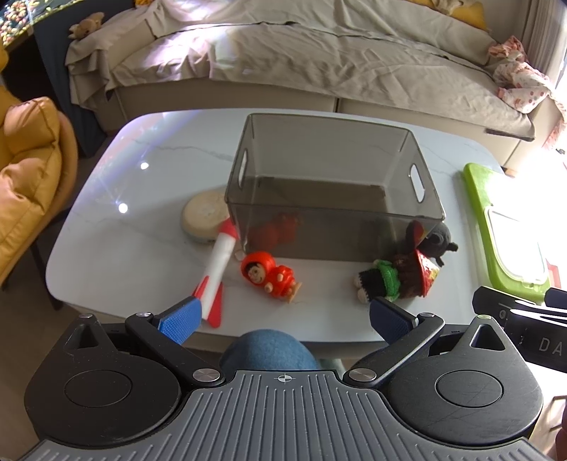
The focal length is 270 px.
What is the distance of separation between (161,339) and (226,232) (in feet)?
1.087

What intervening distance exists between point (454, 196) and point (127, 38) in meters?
1.546

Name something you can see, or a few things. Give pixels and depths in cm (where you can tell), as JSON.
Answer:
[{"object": "red figurine", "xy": [270, 273], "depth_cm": 37.3}, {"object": "clear lidded container", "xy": [507, 231]}, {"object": "smoky clear plastic bin", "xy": [390, 213]}, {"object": "red hat", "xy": [426, 274], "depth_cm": 35.1}, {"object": "white marble table", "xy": [141, 184], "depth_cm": 52.3}, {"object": "beige round tin", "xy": [203, 216], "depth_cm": 42.2}]

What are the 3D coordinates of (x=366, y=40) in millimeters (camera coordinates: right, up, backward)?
(419, 981, -1024)

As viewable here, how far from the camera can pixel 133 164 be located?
22.01 inches

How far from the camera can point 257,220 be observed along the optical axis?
0.347 metres

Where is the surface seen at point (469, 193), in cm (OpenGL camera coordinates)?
(45.1, 10.2, -52.4)

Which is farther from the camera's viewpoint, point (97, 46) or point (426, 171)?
point (97, 46)

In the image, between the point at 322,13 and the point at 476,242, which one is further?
the point at 322,13

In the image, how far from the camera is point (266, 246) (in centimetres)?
40.9

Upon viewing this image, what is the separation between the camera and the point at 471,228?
475 millimetres

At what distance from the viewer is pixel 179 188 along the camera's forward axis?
0.514 meters

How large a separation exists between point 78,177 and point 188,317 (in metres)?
1.497

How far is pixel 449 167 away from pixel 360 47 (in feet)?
2.573

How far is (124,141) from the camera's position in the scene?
0.613 metres

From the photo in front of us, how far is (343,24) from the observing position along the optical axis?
1.122m

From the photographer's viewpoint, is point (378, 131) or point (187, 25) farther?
point (187, 25)

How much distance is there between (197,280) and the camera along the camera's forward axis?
0.410 meters
